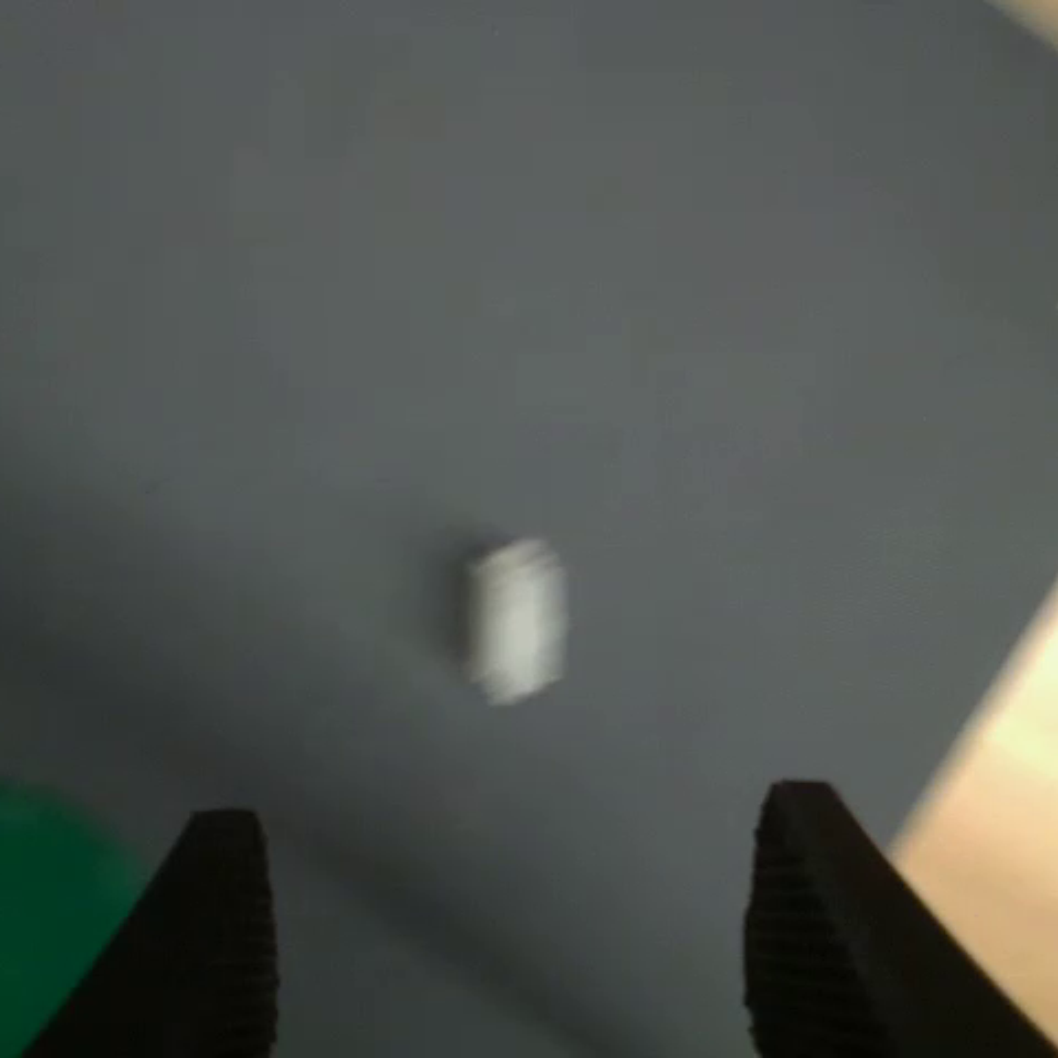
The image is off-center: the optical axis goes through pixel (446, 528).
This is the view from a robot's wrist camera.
Can you work out the 3D position of the white terminal relative to the camera? Please use x right, y down, z forward and give the numbers in mm.
Answer: (14, 11, 266)
